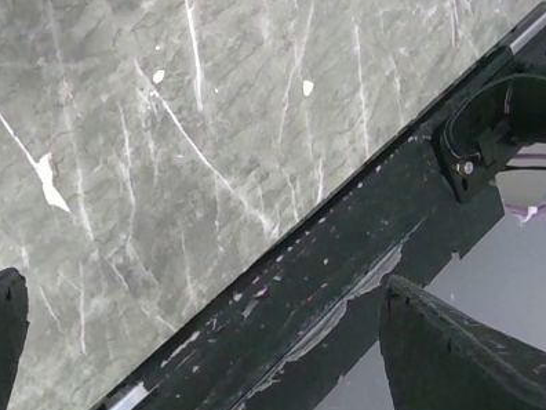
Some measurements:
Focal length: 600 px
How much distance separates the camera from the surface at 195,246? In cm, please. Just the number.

36.1

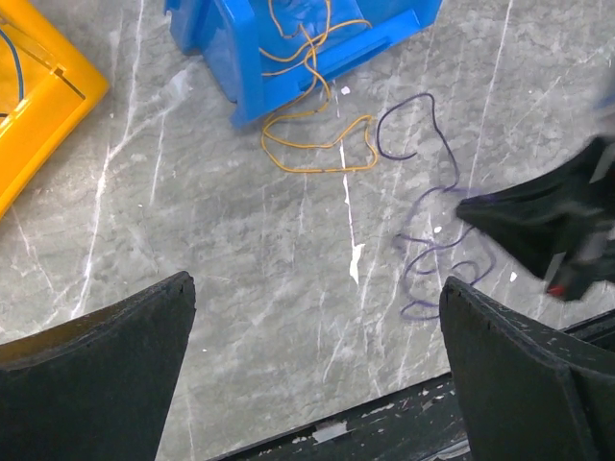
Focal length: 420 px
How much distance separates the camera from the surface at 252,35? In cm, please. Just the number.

18.8

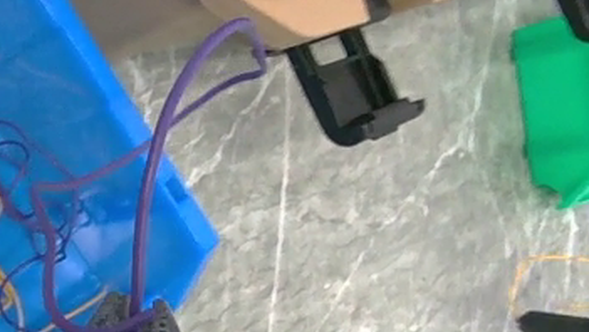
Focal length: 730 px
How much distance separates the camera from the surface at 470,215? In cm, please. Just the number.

65.5

